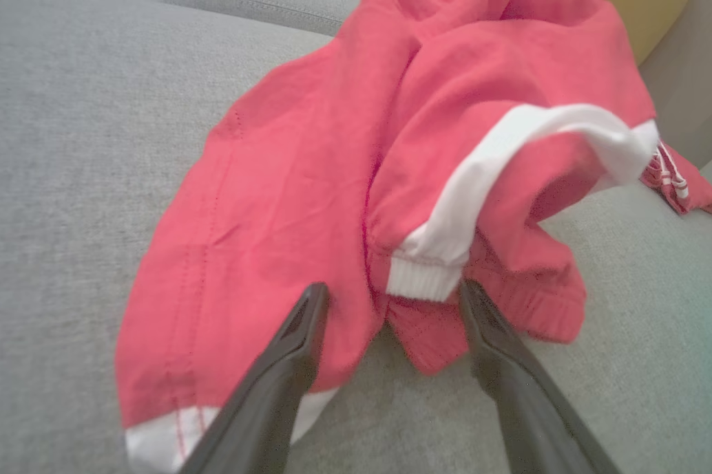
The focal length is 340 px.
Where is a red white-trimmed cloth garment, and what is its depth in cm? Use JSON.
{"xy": [378, 177], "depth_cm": 10.4}
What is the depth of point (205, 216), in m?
0.11
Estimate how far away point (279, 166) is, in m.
0.13
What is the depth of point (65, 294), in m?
0.10
